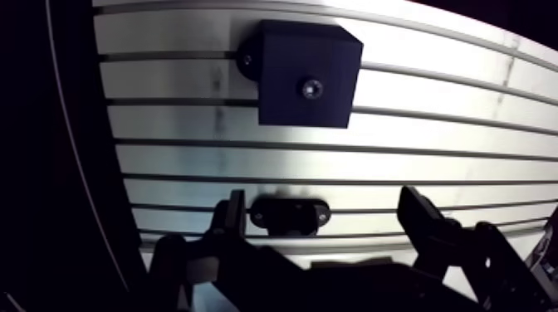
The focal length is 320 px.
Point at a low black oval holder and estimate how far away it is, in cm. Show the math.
Pixel: (288, 213)
Edge pixels: (290, 197), (290, 236)
Span in the image = 236 - 197 = 39 px
Real span ≈ 5.1 cm
Distance = focal length * real span / span in the image = 320 * 5.1 / 39 = 41.8 cm
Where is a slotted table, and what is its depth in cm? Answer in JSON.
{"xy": [432, 124], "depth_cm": 33.9}
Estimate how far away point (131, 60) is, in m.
0.284
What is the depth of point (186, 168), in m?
0.361
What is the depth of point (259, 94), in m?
0.240
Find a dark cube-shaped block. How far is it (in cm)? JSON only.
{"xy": [304, 70], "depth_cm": 22.9}
